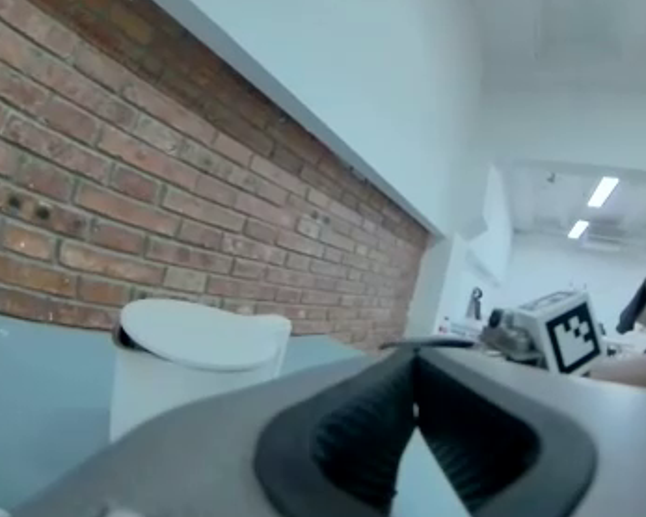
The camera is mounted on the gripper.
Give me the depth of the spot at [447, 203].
Approximately 1.65 m

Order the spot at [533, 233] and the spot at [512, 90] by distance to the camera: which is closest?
The spot at [512, 90]

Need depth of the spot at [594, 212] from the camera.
Approximately 3.29 m

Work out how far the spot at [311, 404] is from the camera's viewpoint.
Approximately 0.08 m

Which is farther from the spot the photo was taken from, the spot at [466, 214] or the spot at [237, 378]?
The spot at [466, 214]

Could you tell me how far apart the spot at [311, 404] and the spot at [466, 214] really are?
Approximately 1.90 m

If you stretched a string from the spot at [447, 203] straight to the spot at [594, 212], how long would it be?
Approximately 4.10 m

